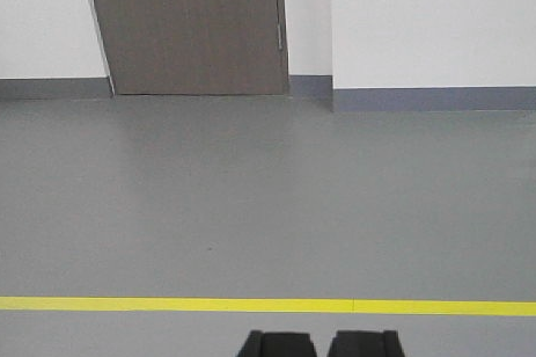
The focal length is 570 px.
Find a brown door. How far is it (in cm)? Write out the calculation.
Location: (190, 30)
Opposite edges: (101, 33), (285, 33)
Size in pixels = 285 − 101 = 184 px
Real size ≈ 90.5 cm
Distance = focal length × real size / size in pixels = 570 × 90.5 / 184 = 280.4 cm
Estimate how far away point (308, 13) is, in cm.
271.5
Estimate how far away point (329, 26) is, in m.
2.737
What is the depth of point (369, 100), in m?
2.662
